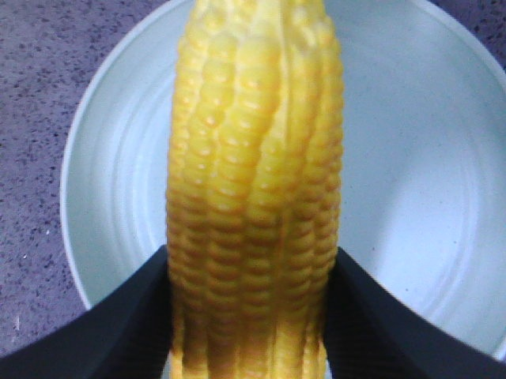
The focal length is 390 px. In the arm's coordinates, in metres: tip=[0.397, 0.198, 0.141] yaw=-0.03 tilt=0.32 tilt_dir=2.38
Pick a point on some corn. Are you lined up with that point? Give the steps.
Corn: at (255, 151)
Going straight down, the gripper lands at: (254, 273)
Offset right in the image ≈ 0.007 m
Offset up in the image ≈ 0.041 m
Image right, in the arm's axes = (cos(yaw), sin(yaw)) = (cos(-0.03), sin(-0.03)) = (1.000, -0.030)
Image up, in the arm's axes = (-sin(yaw), cos(yaw)) = (0.030, 1.000)
Move = offset right × image right + offset up × image up = 0.007 × (1.000, -0.030) + 0.041 × (0.030, 1.000) = (0.008, 0.041) m
Goal = tip + move = (0.397, 0.198) + (0.008, 0.041) = (0.405, 0.239) m
Distance to move = √(0.008² + 0.041²) = 0.042 m
Lined up (within 0.02 m)? 0.042 ≥ 0.02, so no
